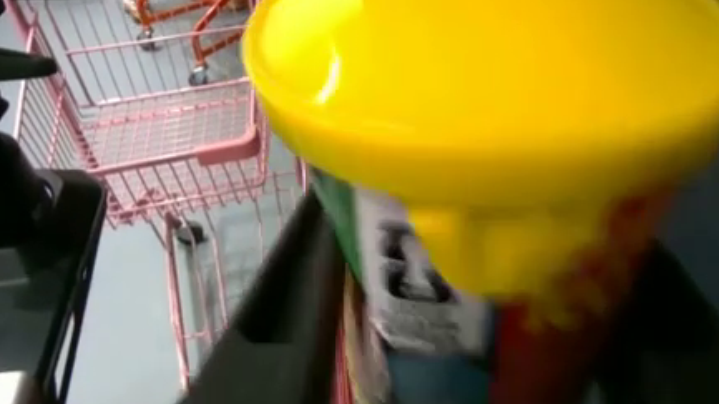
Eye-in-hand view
Depth of the surface at [239, 223] from the viewer? (in m) Round it. Reply in plain English. Looks like 1.6 meters.
Which has the lower depth value, the surface at [203, 241] or the surface at [47, 243]? Reply in plain English. It's the surface at [47, 243].
Okay, the surface at [60, 118] versus the surface at [68, 326]: which one's closer to the camera? Reply in plain English. That would be the surface at [68, 326].
So how far away from us is the surface at [98, 306] in this picture? (in m) Round it. Reply in plain English. I'd say 1.5 meters.
